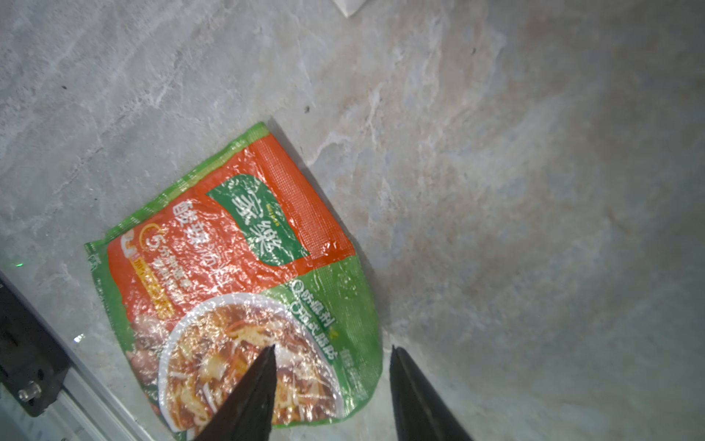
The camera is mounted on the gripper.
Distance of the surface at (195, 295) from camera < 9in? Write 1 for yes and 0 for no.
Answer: 1
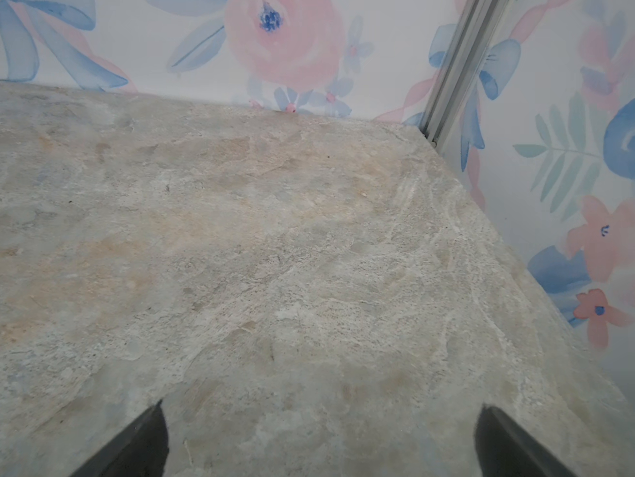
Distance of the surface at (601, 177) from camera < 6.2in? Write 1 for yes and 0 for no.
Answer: 0
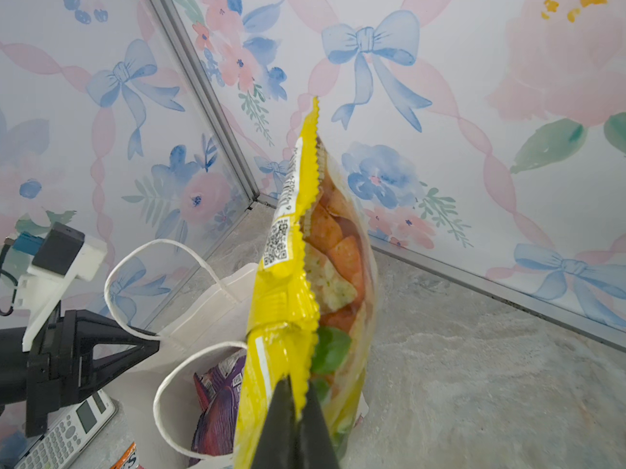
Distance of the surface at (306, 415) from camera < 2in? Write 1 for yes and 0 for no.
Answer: 0
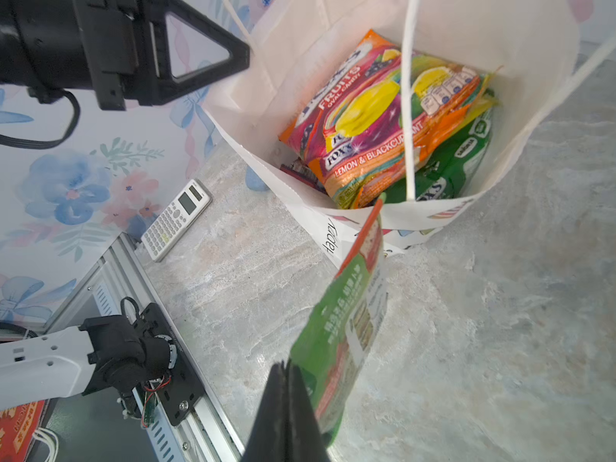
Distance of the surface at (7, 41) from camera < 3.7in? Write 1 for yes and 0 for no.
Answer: 0
